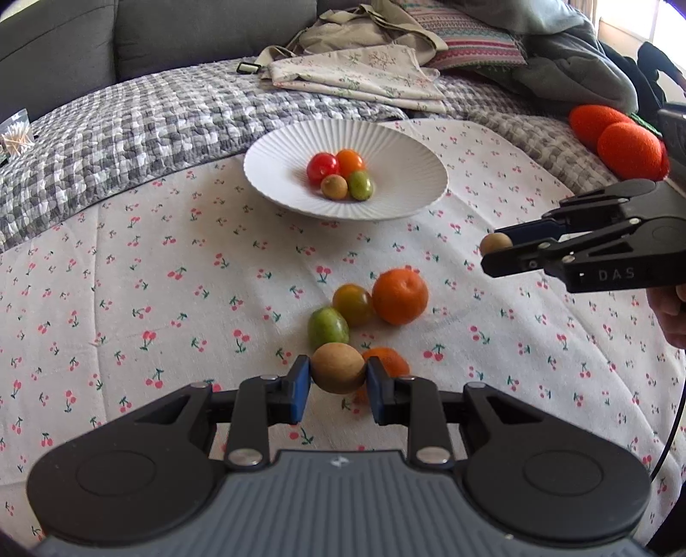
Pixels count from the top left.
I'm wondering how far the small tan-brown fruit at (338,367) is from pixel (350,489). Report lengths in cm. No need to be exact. 9 cm.
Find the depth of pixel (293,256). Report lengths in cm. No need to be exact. 27 cm.
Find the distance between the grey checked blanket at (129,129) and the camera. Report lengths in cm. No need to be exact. 32 cm.
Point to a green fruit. (328,327)
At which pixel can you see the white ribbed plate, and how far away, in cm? (275,180), 30 cm
